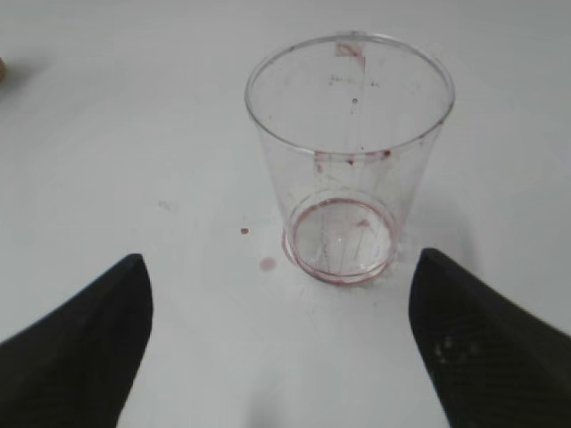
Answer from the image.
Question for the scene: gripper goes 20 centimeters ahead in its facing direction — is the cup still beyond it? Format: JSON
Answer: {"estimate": false}
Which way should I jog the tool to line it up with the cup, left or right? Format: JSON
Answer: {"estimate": "right"}
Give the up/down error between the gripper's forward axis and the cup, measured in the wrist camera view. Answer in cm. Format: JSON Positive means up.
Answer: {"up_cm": 2.7}
